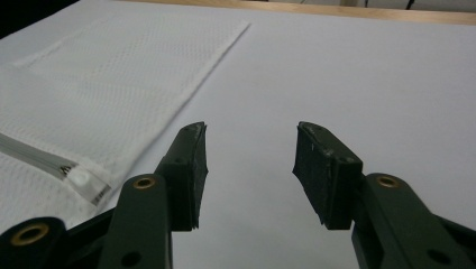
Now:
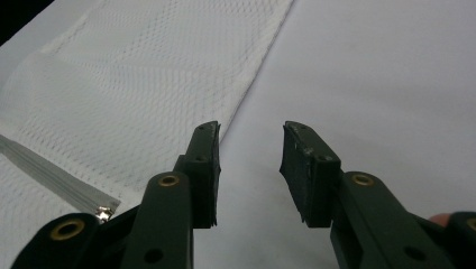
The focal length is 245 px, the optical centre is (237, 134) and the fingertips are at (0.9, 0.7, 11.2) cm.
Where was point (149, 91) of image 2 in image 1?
[110, 101]
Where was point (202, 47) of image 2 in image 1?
[156, 74]
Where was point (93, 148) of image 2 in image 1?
[59, 134]
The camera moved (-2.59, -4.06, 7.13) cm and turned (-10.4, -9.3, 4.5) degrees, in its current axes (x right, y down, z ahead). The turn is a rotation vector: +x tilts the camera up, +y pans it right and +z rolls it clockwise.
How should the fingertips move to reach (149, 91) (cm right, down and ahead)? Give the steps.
Match in image 1: (110, 101)
Lens distortion: small
Without the rotation = (110, 101) rotated by (10.4, 9.3, -4.5) degrees = (150, 66)
Parallax in y = 66 - 91 = -25 px
Pixels from centre = 66 - 134 = -68 px
Depth = (focal length * move down - pixels from centre * move ahead) / parallax = (245 * (-4.06) - (-68) * 7.13) / (-25) = (-994.7 - (-484.84)) / (-25) = -509.86 / (-25) = 20.4 cm
Right of the camera = (x - centre x) * depth / focal length = (149 - 237) * 20.4 / 245 = -7.3 cm
Down from the camera = (y - centre y) * depth / focal length = (91 - 134) * 20.4 / 245 = -3.6 cm
From the fingertips = (right, down, depth) - fingertips = (-7.3, -3.6, 20.4) - (0.9, 0.7, 11.2) = (-8.2, -4.3, 9.2) cm
Between the fingers? no
